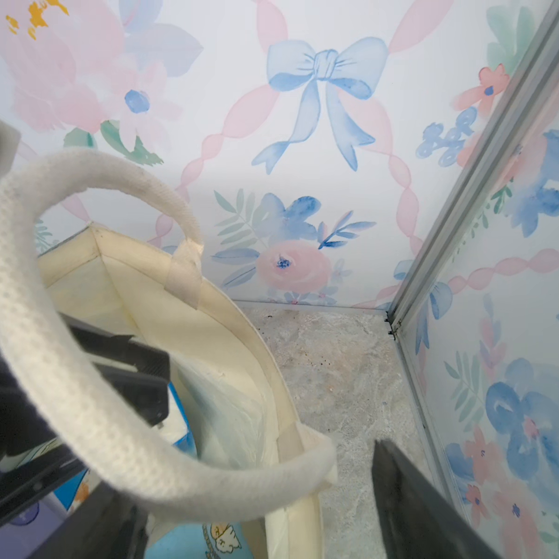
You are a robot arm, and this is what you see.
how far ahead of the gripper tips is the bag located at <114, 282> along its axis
8.5 inches
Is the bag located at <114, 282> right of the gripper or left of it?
left
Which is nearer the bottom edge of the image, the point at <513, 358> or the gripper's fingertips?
the gripper's fingertips
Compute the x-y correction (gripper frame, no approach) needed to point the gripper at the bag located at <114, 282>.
left: 6.2 inches, down: 2.1 inches
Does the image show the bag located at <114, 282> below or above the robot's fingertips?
above
